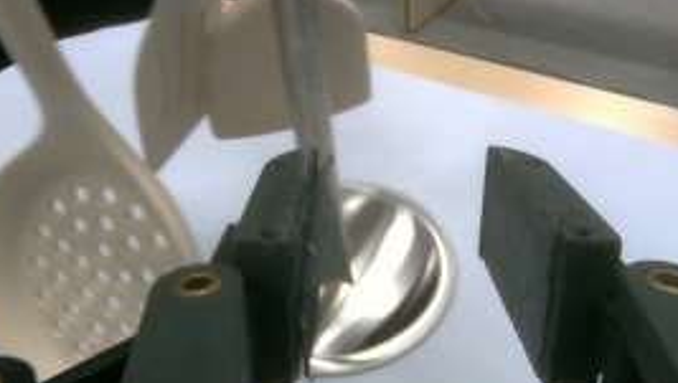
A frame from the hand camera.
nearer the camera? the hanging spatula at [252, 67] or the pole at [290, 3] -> The pole
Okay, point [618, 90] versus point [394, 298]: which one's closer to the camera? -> Point [394, 298]
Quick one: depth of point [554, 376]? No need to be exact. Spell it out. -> Eight centimetres
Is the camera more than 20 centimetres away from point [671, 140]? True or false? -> True
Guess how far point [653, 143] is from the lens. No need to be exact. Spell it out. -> Forty-one centimetres
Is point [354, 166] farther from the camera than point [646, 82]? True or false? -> False
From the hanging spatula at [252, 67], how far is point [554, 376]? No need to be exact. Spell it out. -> Twenty-three centimetres
